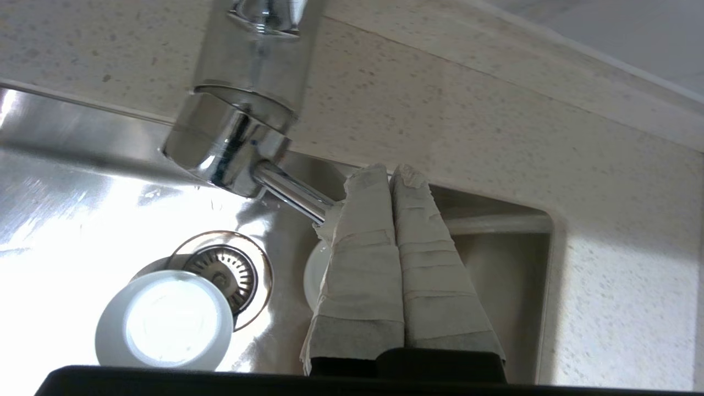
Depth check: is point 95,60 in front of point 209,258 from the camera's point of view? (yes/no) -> yes
